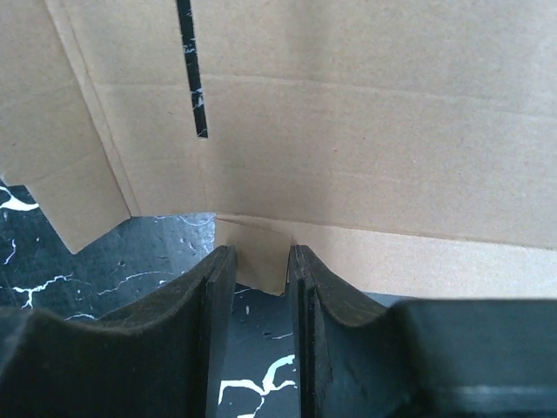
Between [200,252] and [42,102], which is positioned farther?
[200,252]

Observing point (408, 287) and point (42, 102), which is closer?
point (42, 102)

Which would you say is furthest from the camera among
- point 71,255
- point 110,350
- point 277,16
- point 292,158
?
point 71,255

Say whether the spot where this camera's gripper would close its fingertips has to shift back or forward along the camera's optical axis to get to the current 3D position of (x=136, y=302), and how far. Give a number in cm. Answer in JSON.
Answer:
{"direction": "back", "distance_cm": 6.4}

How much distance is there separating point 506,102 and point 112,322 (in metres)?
0.140

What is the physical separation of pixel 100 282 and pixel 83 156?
6.4 cm

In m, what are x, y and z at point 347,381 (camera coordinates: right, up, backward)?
(0.012, -0.030, -0.061)

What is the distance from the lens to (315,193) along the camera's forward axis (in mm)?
147

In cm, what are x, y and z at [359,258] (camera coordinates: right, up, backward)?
(3.6, -2.1, -15.5)

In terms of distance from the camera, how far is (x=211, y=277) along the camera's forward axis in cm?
10.6

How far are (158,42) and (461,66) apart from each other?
0.106 meters

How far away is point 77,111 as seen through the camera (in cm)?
12.8

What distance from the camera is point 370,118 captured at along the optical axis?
0.421ft

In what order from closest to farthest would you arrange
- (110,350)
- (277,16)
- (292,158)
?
(110,350) < (277,16) < (292,158)

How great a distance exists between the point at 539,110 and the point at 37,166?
182mm

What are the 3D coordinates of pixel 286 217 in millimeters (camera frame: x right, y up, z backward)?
(3, -2, -154)

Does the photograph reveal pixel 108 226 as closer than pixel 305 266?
No

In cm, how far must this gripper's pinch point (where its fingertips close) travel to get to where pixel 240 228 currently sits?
1.4

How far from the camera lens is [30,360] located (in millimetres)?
34

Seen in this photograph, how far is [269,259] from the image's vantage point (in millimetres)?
156

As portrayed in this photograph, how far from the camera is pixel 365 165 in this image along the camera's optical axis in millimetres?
137

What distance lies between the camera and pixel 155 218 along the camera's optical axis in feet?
0.521

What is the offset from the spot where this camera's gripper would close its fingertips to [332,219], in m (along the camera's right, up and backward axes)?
(0.032, 0.014, -0.002)

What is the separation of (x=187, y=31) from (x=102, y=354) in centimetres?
10.8

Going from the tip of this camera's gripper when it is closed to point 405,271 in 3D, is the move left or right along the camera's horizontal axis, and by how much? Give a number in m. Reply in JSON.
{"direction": "right", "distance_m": 0.065}

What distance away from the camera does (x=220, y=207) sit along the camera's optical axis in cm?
15.4

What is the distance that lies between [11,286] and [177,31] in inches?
5.84
